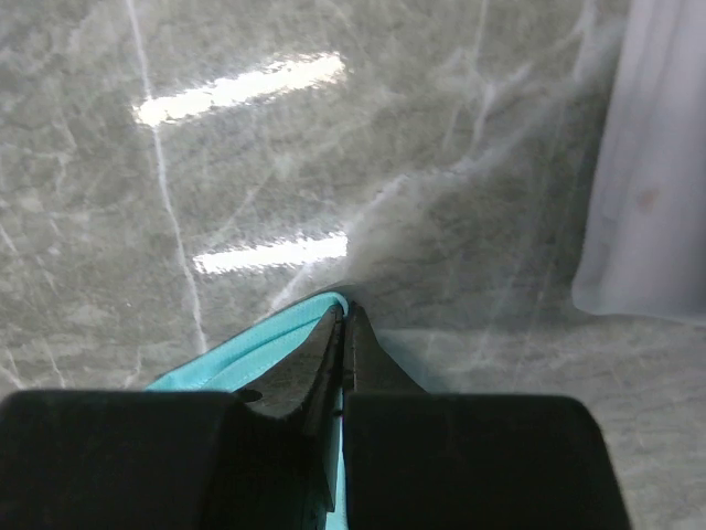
the spot at (x=405, y=61)-the teal hem located at (x=276, y=342) closer to camera: the spot at (x=405, y=61)
the spot at (x=527, y=50) depth estimate: 0.105 m
the spot at (x=139, y=371) depth (from camera): 0.187 m
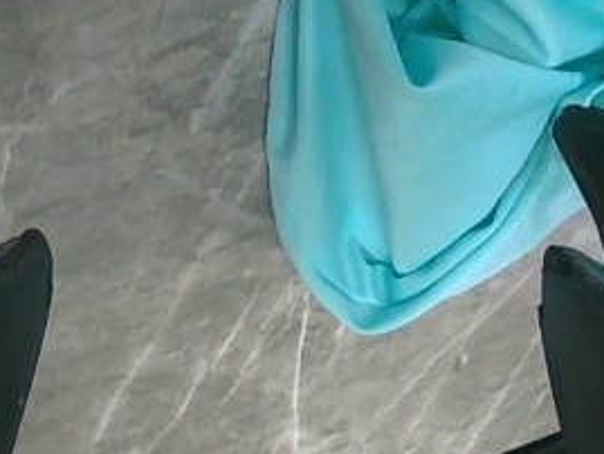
the spot at (x=266, y=300)-the spot at (x=245, y=75) closer to camera: the spot at (x=245, y=75)
the spot at (x=344, y=387) depth estimate: 0.366 m
the spot at (x=135, y=246) depth (from camera): 0.275 m
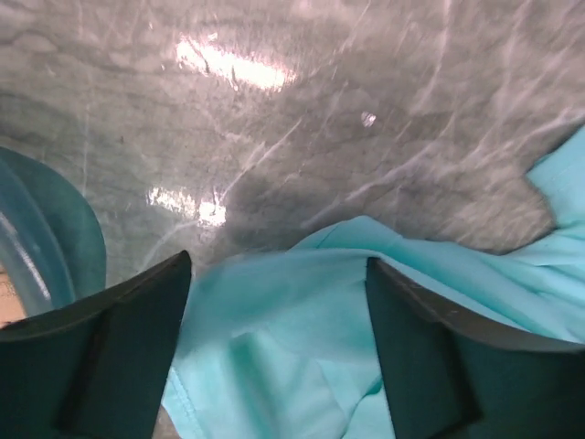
the spot at (x=249, y=83) depth estimate: 0.176 m
the cloth located at (x=302, y=339) depth (from camera): 0.196 m
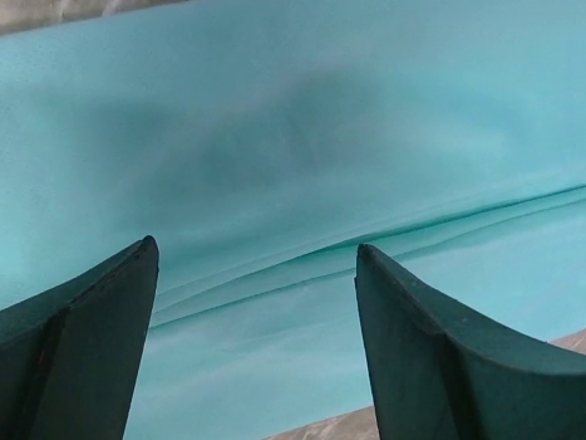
the cloth located at (x=289, y=155) depth estimate: 0.188 m
the spot at (x=147, y=418) depth (from camera): 0.238 m
